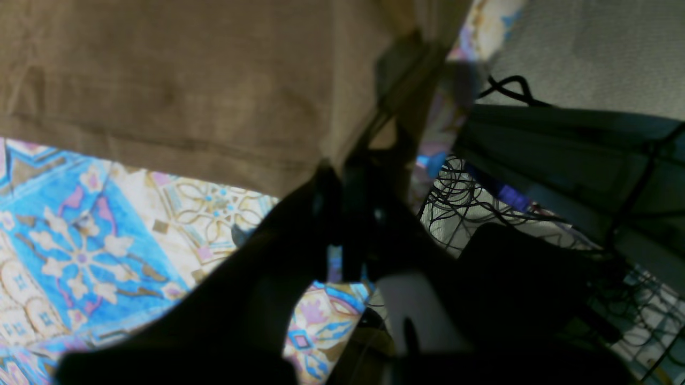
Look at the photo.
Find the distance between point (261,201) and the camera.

0.148 m.

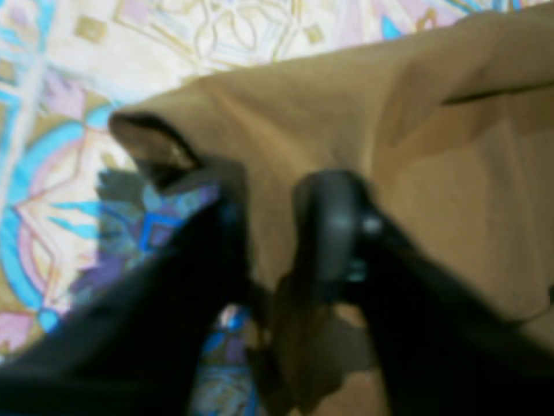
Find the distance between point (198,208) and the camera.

0.101 m.

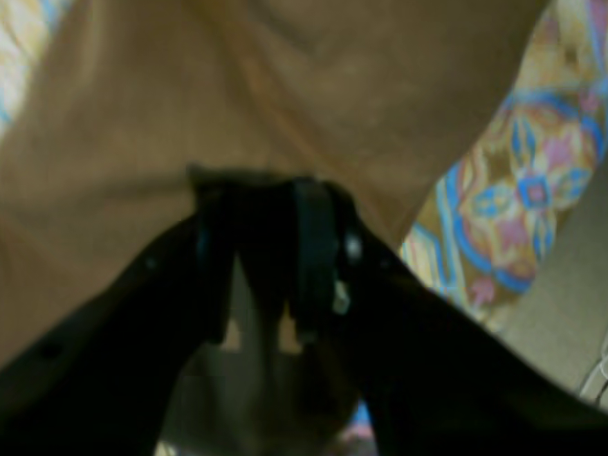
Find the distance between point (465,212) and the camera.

0.182 m.

